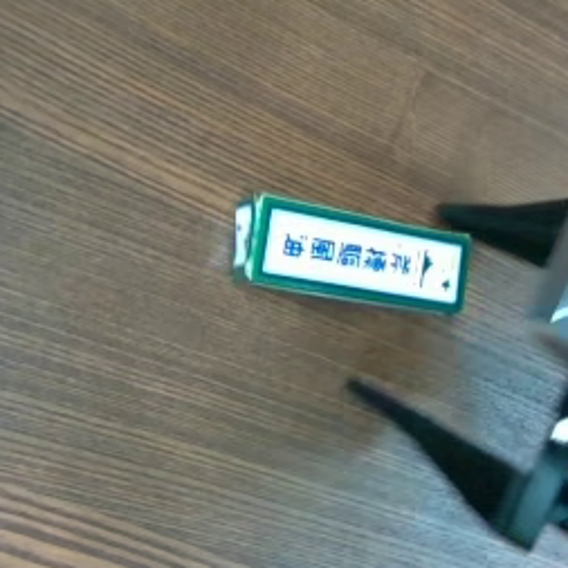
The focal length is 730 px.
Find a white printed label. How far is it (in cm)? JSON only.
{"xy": [328, 252], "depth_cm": 27.5}
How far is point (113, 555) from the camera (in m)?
0.273
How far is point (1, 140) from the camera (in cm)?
26.4
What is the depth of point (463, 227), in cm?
29.6
